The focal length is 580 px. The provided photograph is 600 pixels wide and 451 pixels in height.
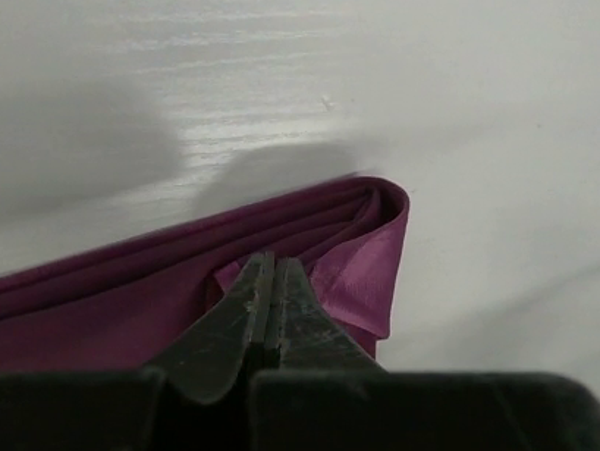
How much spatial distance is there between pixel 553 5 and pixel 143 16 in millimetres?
159

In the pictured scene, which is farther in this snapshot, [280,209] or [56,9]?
[280,209]

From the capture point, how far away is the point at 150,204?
17.0 cm

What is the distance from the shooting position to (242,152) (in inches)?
7.00

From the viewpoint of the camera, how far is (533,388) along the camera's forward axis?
3.4cm

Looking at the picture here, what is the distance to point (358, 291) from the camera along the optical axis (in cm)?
21.1

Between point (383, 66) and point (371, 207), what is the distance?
0.049 m

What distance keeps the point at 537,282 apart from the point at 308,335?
9.54 inches

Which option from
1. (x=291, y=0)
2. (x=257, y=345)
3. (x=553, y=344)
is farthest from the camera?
(x=553, y=344)

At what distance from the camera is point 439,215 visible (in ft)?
0.779

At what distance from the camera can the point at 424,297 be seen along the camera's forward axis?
0.843 ft

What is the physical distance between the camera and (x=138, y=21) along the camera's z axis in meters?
0.145

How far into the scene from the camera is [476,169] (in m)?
0.236

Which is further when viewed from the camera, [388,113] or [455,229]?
[455,229]

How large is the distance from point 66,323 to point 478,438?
6.23 inches

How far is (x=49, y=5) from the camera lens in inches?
5.27

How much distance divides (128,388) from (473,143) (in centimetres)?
21.4

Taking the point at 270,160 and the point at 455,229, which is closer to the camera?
the point at 270,160

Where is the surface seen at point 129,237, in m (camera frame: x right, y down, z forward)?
(-0.051, 0.003, 0.172)

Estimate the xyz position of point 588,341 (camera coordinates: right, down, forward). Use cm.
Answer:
(18.3, 7.3, 36.4)

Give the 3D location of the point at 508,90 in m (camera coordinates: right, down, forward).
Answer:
(0.083, -0.053, 0.225)

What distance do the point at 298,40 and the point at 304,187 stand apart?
1.96 inches

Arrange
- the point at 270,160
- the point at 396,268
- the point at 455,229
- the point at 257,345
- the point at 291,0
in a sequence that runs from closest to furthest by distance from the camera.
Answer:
the point at 257,345 → the point at 291,0 → the point at 270,160 → the point at 396,268 → the point at 455,229
